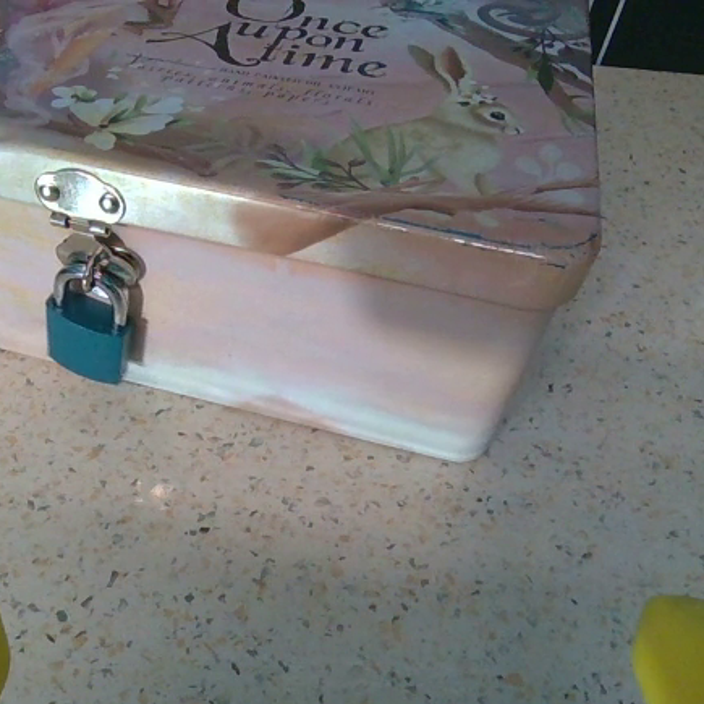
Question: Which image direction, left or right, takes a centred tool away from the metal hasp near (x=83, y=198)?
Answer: right

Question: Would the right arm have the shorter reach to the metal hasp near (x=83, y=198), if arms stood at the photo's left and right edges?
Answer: no

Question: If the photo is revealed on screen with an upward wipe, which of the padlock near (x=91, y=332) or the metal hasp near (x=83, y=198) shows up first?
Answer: the padlock

